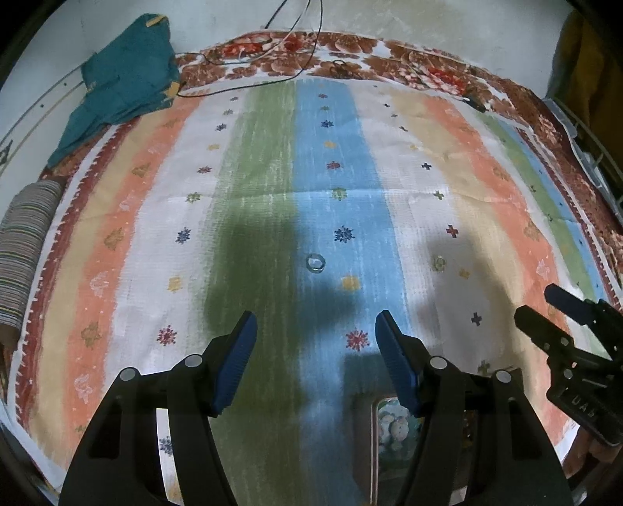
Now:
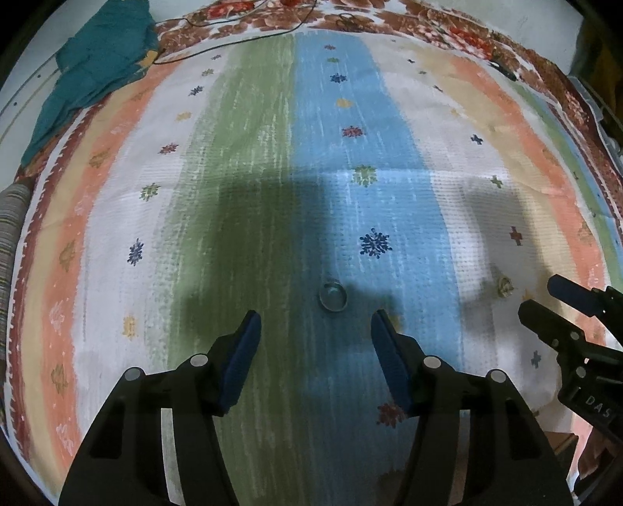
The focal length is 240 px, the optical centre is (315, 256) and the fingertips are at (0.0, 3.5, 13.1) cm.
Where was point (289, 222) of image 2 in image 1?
[290, 222]
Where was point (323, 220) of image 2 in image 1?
[312, 220]
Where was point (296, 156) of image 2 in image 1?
[295, 181]
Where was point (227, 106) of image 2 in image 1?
[247, 143]
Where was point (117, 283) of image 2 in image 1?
[166, 256]
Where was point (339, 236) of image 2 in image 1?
[321, 230]
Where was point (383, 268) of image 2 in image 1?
[349, 248]
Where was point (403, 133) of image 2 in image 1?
[369, 165]
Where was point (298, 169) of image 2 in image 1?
[296, 189]
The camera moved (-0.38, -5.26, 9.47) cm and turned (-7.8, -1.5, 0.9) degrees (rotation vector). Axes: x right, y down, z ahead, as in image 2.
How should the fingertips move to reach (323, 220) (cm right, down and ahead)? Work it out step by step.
In image 1: (312, 220)
Lens distortion: small
Without the rotation = (312, 220) rotated by (7.8, 1.5, -0.9) degrees = (317, 186)
Disparity in y = 186 - 220 = -34 px
Pixels from centre = 186 - 256 = -70 px
Depth = (focal length × move down - pixels from centre × move ahead) / disparity = (240 × (-5.26) - (-70) × 9.47) / (-34) = (-1262.4 - (-662.9)) / (-34) = -599.5 / (-34) = 17.6 cm
Right of the camera = (x - centre x) × depth / focal length = (323 - 315) × 17.6 / 240 = 0.6 cm
Down from the camera = (y - centre y) × depth / focal length = (220 - 256) × 17.6 / 240 = -2.6 cm
Offset = (right, down, depth) - fingertips = (0.6, -2.6, 17.6) - (0.0, 3.5, 13.1) = (0.6, -6.1, 4.5) cm
If I closed now, would that point be between the fingertips? no
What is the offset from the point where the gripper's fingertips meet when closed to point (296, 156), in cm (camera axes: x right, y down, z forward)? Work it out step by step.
In image 1: (295, 181)
Lens distortion: too large to triangulate
Depth ≈ 19.0 cm
Right of the camera ≈ -1.6 cm
Down from the camera ≈ -8.5 cm
Offset = (right, down, depth) - fingertips = (-1.6, -8.5, 19.0) - (0.0, 3.5, 13.1) = (-1.6, -12.0, 5.9) cm
If I closed now, would that point be between the fingertips? no
